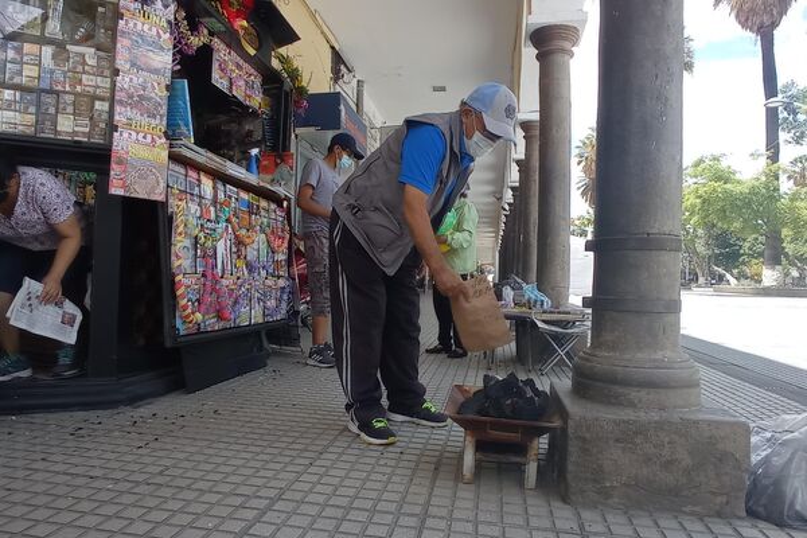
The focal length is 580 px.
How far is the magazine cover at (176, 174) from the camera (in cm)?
360.0
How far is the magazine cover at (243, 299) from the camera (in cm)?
430.7
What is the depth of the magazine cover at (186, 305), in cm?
366.4
